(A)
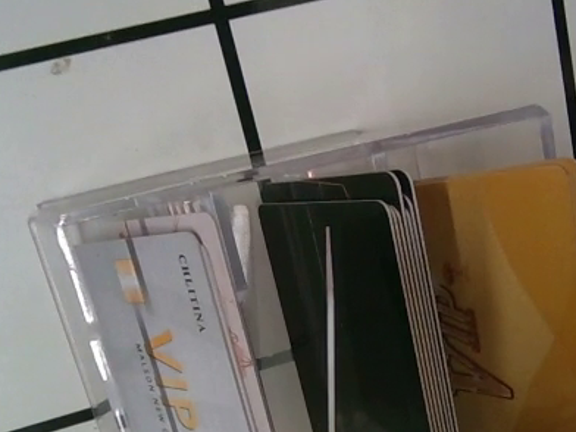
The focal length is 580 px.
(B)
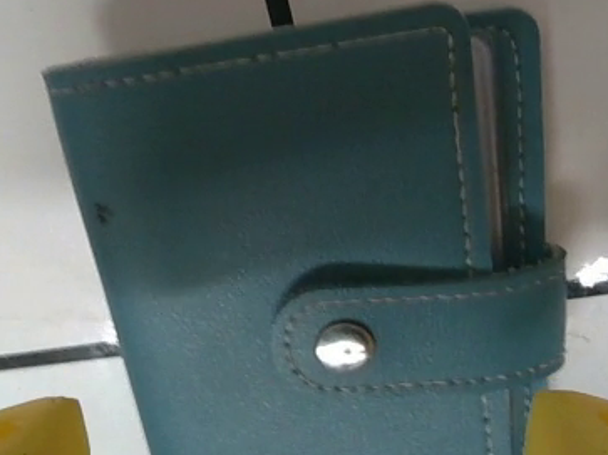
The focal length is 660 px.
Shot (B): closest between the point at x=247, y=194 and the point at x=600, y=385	the point at x=247, y=194
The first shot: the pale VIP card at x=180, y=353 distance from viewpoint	135 millimetres
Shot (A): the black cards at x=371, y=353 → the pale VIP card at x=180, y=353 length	46 millimetres
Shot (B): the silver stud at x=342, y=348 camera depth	110 millimetres
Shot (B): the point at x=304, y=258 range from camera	105 millimetres
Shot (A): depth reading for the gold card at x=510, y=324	121 millimetres
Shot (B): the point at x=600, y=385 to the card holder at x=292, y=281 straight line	68 millimetres
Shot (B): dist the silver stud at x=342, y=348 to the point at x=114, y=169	47 millimetres
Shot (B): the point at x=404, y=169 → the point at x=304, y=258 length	21 millimetres
